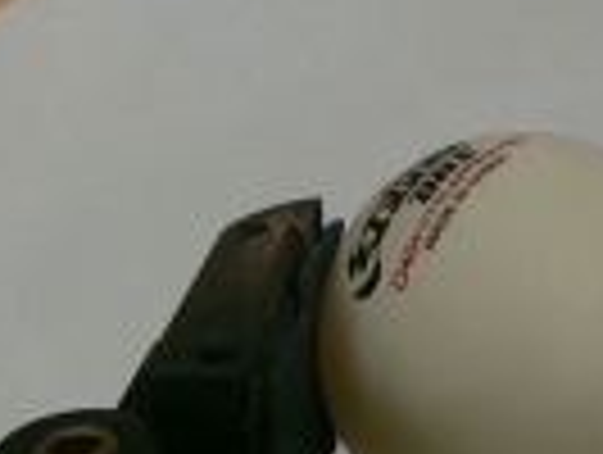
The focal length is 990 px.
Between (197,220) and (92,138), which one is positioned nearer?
(197,220)

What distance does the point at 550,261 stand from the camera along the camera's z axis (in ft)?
0.245

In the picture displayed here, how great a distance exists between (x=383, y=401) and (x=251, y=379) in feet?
0.046

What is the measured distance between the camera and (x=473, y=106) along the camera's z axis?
320 millimetres

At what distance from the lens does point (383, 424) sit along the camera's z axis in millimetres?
78

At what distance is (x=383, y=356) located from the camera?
0.077 meters

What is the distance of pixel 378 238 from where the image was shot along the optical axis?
8.2 centimetres

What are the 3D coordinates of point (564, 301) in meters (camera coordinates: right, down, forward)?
(0.020, 0.006, 0.073)

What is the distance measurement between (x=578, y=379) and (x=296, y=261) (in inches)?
1.06

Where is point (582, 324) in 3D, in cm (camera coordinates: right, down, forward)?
(2.1, 0.7, 7.2)

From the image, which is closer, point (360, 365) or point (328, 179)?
point (360, 365)

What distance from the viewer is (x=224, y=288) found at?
8.1 cm

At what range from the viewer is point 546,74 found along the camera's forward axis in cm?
32.1

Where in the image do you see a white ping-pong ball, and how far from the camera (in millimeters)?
[523, 338], 73 millimeters

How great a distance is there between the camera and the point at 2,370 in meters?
0.301

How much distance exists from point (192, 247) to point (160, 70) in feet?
0.244

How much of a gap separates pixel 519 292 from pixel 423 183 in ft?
0.045
